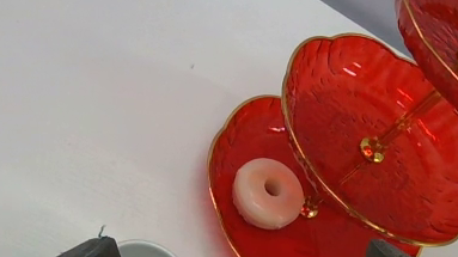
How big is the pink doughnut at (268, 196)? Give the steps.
Real size ≈ 6.7 cm
Edge pixels: (251, 161), (283, 226)
Size in the image = √((283 - 251)² + (226 - 161)²) = 72 px
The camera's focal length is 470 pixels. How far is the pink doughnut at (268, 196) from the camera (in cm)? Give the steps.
Depth = focal length × real size / size in the image = 470 × 6.7 / 72 = 43.7 cm
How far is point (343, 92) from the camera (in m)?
0.39
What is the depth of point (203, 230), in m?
0.42
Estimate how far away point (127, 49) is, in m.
0.47
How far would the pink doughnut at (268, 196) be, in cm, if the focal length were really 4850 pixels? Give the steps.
Depth = focal length × real size / size in the image = 4850 × 6.7 / 72 = 451.3 cm
